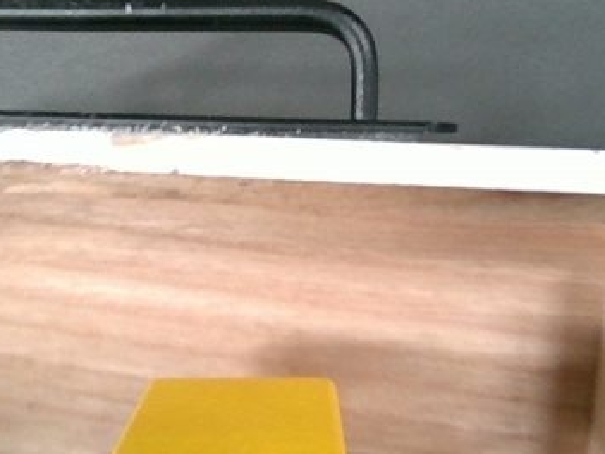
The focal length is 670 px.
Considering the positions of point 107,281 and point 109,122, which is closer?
point 109,122

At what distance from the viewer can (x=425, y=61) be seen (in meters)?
0.30

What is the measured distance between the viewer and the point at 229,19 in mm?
173

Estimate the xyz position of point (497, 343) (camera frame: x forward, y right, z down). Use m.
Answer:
(0.216, 0.063, 0.038)

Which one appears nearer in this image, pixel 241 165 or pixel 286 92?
pixel 241 165

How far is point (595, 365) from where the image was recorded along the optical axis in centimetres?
21.6

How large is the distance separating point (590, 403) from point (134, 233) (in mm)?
158

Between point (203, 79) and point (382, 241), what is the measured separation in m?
0.14

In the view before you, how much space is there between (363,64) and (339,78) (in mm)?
136

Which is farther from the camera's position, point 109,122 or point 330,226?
point 330,226

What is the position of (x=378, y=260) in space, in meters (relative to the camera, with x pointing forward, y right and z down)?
(0.214, 0.024, 0.011)

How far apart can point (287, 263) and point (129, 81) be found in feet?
0.48

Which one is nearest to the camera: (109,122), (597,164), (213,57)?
(597,164)

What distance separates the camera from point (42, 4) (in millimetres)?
174

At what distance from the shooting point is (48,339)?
0.22 m

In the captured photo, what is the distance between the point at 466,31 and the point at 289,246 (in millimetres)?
144

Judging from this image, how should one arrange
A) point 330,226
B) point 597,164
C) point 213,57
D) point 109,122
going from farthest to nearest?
1. point 213,57
2. point 330,226
3. point 109,122
4. point 597,164

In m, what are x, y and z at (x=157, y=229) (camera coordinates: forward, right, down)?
(0.215, -0.047, 0.001)

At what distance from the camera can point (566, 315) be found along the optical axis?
0.21m

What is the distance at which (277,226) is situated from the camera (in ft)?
0.70

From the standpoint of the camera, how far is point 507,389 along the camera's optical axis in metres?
0.22

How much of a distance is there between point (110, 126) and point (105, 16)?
0.04 metres

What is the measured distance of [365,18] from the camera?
29.9cm
